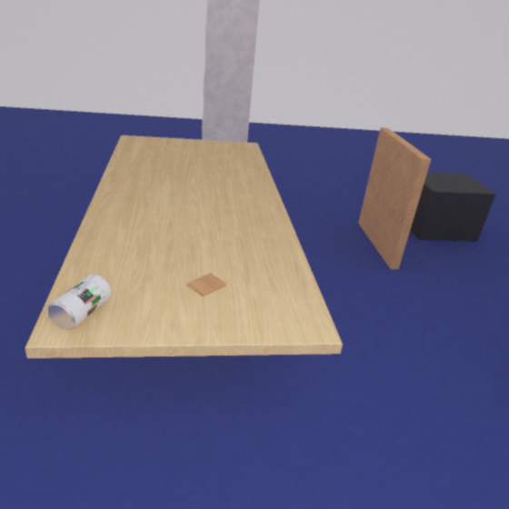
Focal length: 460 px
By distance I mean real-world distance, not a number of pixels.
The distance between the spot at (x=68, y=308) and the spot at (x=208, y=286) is 31.9 centimetres.
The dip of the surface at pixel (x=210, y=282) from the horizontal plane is 0°.
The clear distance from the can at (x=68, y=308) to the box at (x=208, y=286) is 17.8 centimetres.
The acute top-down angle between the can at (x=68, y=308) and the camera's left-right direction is 69°.
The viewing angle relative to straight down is 60°.
